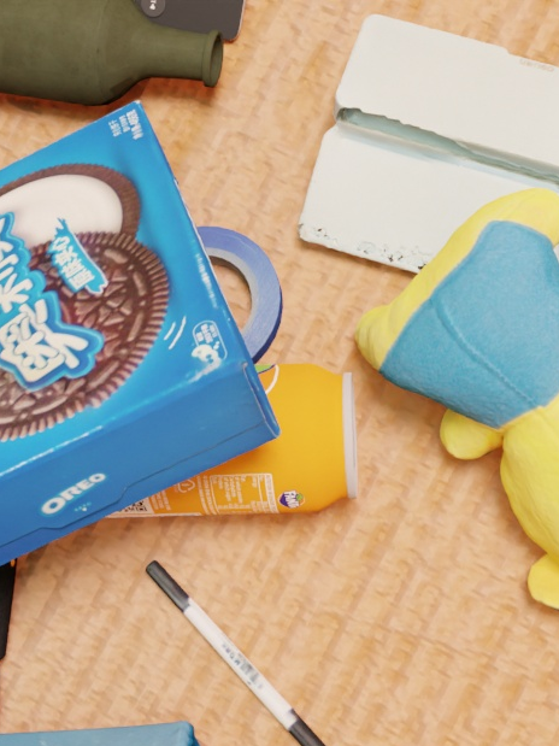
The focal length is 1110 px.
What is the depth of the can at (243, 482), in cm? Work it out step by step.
Edges: (136, 503), (356, 497)
Physical size ≈ 11.8 cm
Apparent size = sqrt((356 - 136)^2 + (503 - 497)^2) = 220 px
Distance = focal length * physical size / apparent size = 1110 * 11.8 / 220 = 59.5 cm
